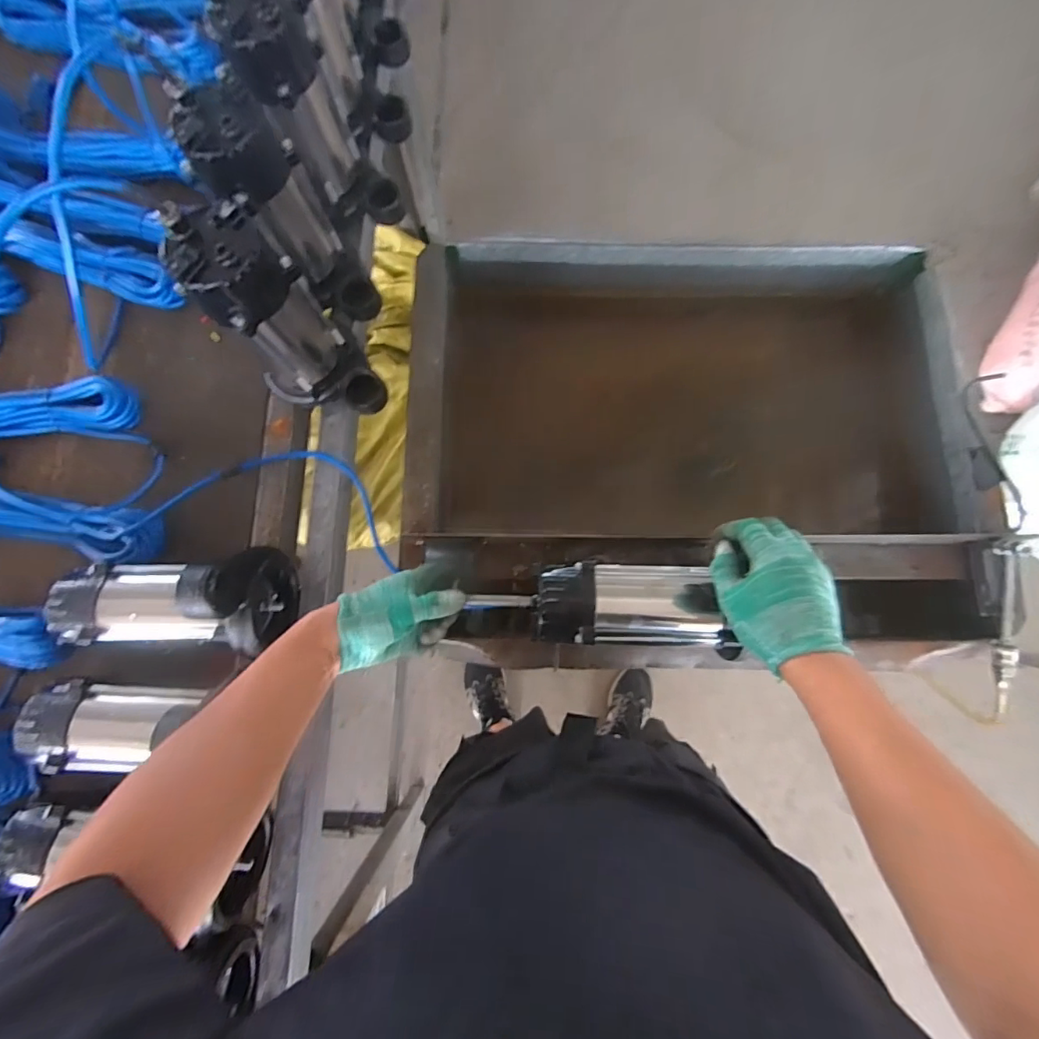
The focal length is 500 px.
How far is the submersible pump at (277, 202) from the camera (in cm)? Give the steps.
Opposite edges: (225, 66), (225, 327)
True span ≈ 30.0 cm
Span in pixels = 327 - 66 = 261 px
Depth = focal length * true span / span in pixels = 500 * 30.0 / 261 = 57.5 cm
